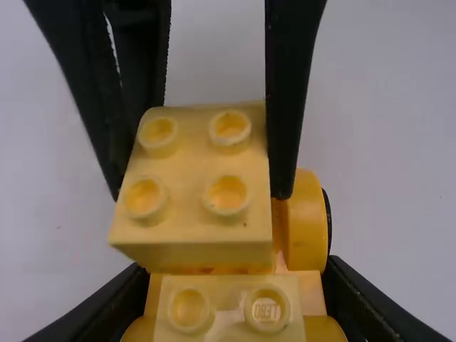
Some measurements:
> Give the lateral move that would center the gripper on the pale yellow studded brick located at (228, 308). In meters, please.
0.002 m left
